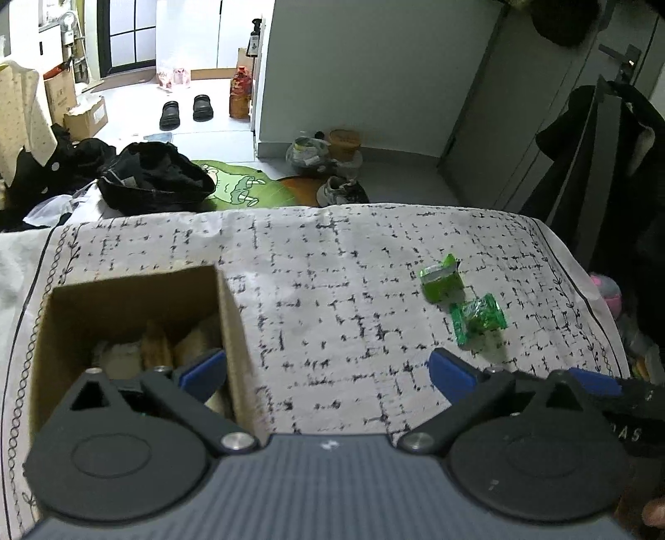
**Question:** What is the distance between the camera and the surface at [437, 346]? Give it in cm. Roughly is fine.
**Answer:** 32 cm

**Question:** In the actual world, the surface at [432, 214] is how far from the surface at [402, 318]? Give it in cm. Roughly is fine.
**Answer:** 19 cm

**Question:** Does the surface at [192, 31] appear closer to the camera than the surface at [486, 96] in this picture? (Y/N)
**Answer:** N

**Question:** How far is the surface at [174, 276] from me, looking through this camera? Give it in cm. Roughly is fine.
**Answer:** 21 cm

**Question:** Please report how much more distance separates the camera from the surface at [432, 214] than from the surface at [402, 318]. Give it in cm. Roughly is fine.
**Answer:** 11 cm

**Question:** Estimate the camera's range to the surface at [413, 519]. Give it in cm. Roughly is fine.
**Answer:** 4 cm

